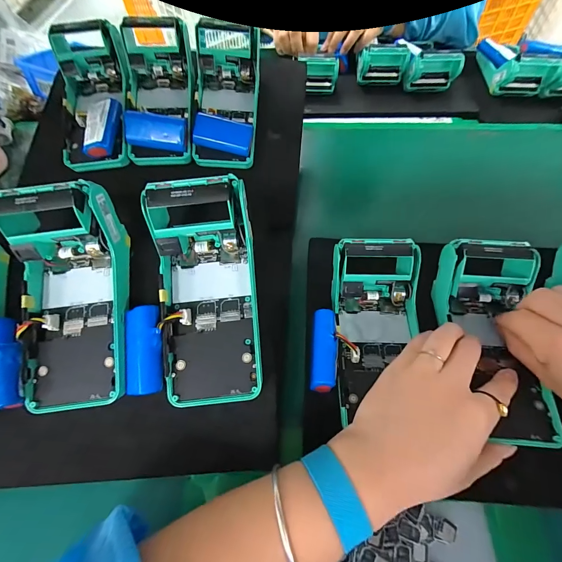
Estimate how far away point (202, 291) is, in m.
0.225
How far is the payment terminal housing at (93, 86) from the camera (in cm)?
36.8
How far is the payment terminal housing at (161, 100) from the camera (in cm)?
37.4
